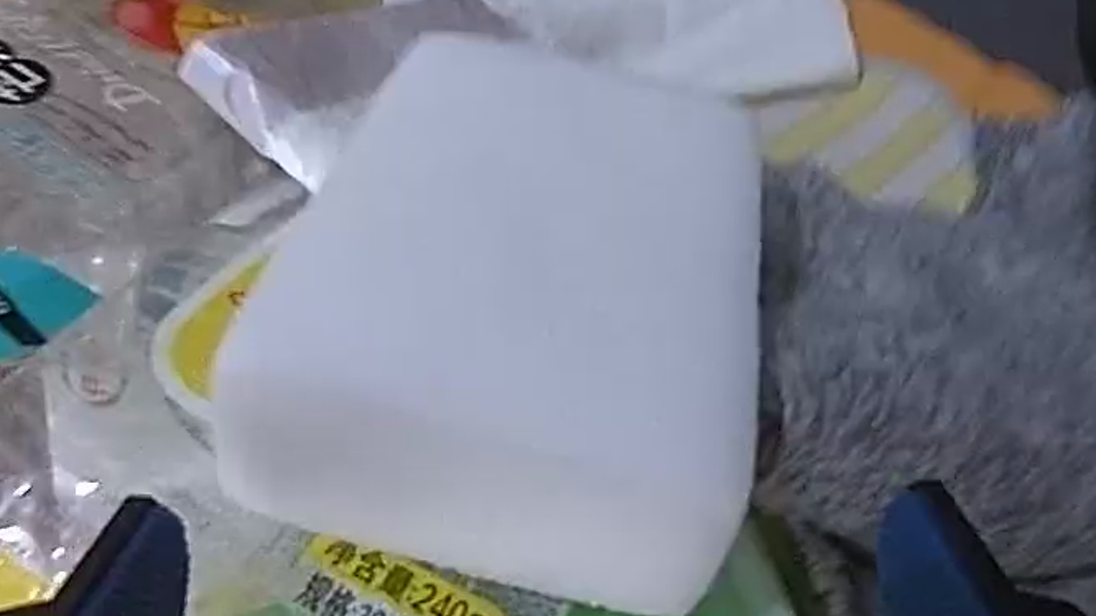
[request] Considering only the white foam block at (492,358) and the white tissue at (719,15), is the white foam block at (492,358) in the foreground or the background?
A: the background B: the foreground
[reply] B
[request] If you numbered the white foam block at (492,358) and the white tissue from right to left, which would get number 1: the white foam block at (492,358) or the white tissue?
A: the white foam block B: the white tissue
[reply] B
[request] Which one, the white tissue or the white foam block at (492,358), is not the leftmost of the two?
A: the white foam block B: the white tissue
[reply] B
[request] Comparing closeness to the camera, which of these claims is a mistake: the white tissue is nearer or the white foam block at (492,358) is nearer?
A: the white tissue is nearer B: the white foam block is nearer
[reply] A
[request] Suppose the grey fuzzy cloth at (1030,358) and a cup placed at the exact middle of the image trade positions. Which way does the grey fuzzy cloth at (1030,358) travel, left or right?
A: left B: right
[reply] A
